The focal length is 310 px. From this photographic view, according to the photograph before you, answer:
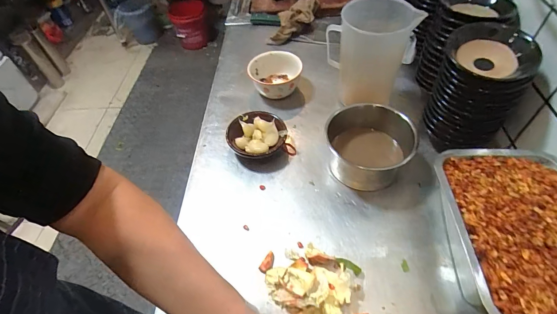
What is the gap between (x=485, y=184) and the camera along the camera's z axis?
0.432m

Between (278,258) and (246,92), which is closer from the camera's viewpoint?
(278,258)

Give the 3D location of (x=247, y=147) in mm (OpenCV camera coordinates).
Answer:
(-61, -20, 611)

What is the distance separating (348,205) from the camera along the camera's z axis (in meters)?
0.548

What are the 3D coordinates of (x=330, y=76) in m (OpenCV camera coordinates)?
(0.134, -0.204, 0.782)

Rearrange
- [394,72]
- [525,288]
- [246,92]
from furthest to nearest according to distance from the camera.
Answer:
[246,92] > [394,72] > [525,288]

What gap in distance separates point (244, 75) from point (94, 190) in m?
0.569

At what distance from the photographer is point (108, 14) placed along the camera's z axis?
90.95 inches

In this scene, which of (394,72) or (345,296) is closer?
(345,296)

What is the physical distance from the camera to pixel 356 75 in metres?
0.724

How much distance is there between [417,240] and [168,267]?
0.390 meters

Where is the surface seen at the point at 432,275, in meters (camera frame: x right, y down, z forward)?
(0.229, 0.176, 0.457)

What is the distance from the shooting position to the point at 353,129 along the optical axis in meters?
0.632

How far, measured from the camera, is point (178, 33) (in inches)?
86.43

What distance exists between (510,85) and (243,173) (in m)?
0.458

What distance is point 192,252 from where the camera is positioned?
30.7 centimetres

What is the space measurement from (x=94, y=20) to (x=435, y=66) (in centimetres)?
264.3

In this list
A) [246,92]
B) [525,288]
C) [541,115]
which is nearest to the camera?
[525,288]

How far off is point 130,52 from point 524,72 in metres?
2.506

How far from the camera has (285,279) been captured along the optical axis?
1.461 ft

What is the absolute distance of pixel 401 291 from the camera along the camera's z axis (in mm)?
445

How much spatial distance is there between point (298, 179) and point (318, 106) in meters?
0.198

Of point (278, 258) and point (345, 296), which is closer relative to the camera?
point (345, 296)
